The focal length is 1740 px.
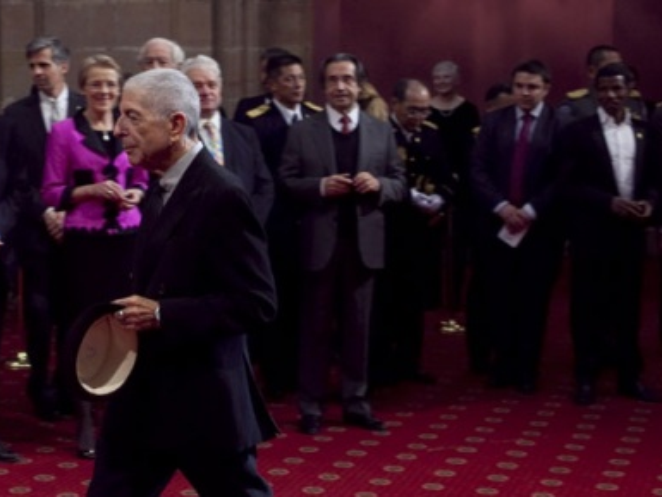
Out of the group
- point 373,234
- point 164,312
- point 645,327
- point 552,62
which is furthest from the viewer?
point 552,62

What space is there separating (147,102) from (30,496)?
8.00 ft

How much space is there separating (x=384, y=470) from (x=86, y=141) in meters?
1.62

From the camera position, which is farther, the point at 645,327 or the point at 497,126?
the point at 645,327

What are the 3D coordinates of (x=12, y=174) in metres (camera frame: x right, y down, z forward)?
(-1.19, -0.28, 6.51)

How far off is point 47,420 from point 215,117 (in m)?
1.42

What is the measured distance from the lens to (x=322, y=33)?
1148 cm

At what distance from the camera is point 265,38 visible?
10722 mm

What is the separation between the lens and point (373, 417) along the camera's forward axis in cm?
728

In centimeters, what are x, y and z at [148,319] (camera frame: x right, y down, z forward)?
(-39, 15, 377)

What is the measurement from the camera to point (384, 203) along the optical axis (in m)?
7.10

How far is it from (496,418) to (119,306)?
3.75 meters

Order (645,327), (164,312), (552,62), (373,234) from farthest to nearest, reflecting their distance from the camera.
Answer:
(552,62), (645,327), (373,234), (164,312)

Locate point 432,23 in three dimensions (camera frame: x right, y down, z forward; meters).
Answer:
(0.84, -1.86, 14.41)

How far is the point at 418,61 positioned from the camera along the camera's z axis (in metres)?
14.3

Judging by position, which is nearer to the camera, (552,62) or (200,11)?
(200,11)

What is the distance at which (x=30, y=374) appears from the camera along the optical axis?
298 inches

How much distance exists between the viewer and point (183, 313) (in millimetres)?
3783

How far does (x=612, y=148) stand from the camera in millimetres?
7612

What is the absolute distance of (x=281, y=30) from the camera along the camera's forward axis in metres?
10.8

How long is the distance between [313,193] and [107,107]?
952 mm

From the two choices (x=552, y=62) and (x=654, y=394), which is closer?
(x=654, y=394)

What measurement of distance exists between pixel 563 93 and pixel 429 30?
1.22m
